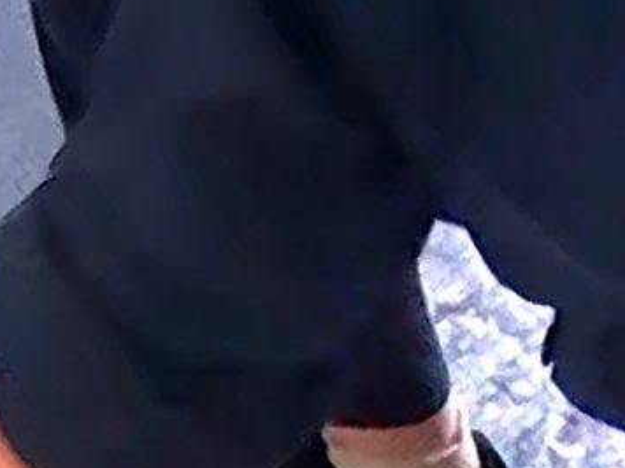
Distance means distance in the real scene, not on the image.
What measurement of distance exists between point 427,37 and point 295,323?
12.0 centimetres

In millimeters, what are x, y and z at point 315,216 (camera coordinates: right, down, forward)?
(1, -5, 351)

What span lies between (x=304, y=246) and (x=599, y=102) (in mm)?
115

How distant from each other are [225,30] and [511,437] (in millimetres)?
552

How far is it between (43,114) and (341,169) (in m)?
0.781

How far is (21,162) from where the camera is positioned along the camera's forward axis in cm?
101.7

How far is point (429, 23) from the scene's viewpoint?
0.268 metres

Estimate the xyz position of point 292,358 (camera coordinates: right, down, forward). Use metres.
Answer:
(-0.006, 0.038, 0.364)

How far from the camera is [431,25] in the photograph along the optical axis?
0.880ft

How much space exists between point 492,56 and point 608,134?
0.033m

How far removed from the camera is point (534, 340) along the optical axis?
0.855m

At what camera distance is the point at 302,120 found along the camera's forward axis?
33.5cm

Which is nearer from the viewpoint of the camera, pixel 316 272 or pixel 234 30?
pixel 234 30

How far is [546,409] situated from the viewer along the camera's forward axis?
2.701 ft

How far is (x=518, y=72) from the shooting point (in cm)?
26.7

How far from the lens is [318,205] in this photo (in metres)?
0.350

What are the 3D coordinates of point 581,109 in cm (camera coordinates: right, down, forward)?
(6.0, -2.8, 27.0)

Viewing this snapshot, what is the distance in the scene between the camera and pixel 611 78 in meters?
0.261
